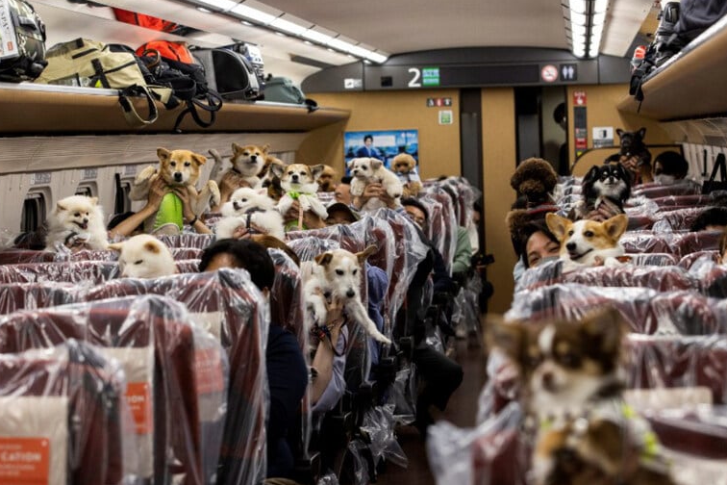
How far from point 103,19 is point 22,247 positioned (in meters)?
2.11

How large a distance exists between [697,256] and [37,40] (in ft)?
11.6

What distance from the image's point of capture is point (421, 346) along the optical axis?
7041mm

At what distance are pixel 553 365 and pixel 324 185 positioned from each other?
8821 mm

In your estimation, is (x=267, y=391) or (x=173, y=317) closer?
(x=173, y=317)

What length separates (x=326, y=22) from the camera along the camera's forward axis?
32.9ft

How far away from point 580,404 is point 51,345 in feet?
5.30

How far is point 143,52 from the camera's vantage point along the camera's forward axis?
8.40 m

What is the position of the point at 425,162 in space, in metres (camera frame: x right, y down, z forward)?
(0.82, -1.06, 14.83)

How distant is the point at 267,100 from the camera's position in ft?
38.0

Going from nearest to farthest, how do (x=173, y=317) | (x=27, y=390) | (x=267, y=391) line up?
(x=27, y=390) → (x=173, y=317) → (x=267, y=391)

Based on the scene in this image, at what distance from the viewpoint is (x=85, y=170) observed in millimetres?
8205

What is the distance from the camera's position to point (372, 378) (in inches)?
235

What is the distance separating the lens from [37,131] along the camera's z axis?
716cm

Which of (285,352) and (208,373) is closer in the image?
(208,373)

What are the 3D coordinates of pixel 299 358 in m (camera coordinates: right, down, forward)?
(-0.22, 0.41, 3.93)

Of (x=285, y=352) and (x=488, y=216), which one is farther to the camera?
(x=488, y=216)

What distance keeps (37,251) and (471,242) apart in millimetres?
7218

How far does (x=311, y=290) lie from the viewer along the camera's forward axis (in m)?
4.95

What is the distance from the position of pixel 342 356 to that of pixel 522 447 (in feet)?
10.8

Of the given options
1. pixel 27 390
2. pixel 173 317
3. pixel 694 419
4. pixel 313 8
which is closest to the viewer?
pixel 694 419

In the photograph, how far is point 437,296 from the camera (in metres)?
8.58

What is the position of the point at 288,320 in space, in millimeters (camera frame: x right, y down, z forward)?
(-279, 289, 4139)
